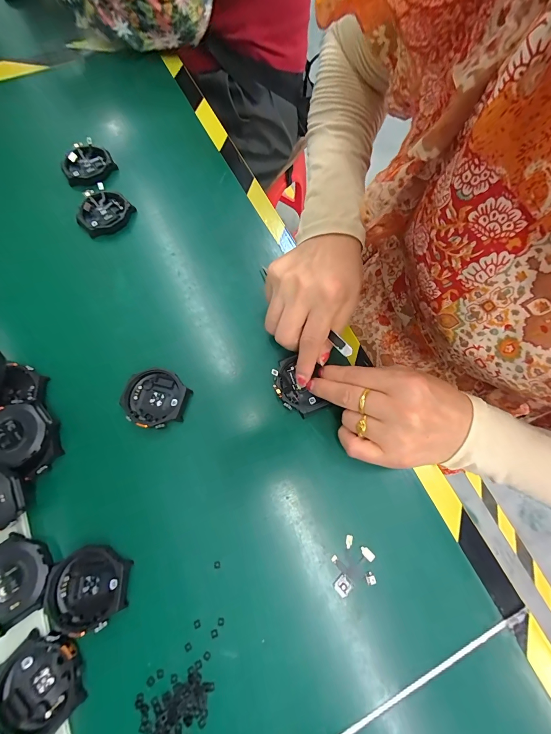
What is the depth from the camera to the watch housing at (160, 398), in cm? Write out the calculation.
Edges: (120, 398), (189, 398)
Actual size across the line of sight ≈ 5.9 cm
Size in the image = 189 - 120 = 69 px
Focal length ≈ 300 px
Distance from the camera = focal length * actual size / size in the image = 300 * 5.9 / 69 = 25.7 cm
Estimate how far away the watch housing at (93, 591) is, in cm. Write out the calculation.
Edges: (84, 545), (84, 635)
Actual size across the line of sight ≈ 6.2 cm
Size in the image = 635 - 545 = 90 px
Distance from the camera = focal length * actual size / size in the image = 300 * 6.2 / 90 = 20.7 cm
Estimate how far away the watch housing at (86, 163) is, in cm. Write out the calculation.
Edges: (64, 175), (109, 153)
Actual size across the line of sight ≈ 5.7 cm
Size in the image = sqrt((109 - 64)^2 + (175 - 153)^2) = 50 px
Distance from the camera = focal length * actual size / size in the image = 300 * 5.7 / 50 = 34.2 cm
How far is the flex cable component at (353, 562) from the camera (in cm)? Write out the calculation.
Edges: (347, 534), (347, 597)
Actual size across the line of sight ≈ 4.6 cm
Size in the image = 597 - 534 = 63 px
Distance from the camera = focal length * actual size / size in the image = 300 * 4.6 / 63 = 21.9 cm
